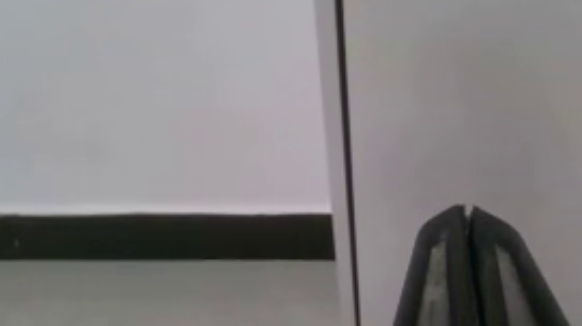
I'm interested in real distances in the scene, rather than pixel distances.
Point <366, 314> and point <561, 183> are 0.152 m apart.
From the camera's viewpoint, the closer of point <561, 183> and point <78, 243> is point <561, 183>.
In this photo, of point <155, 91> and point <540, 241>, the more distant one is point <155, 91>.
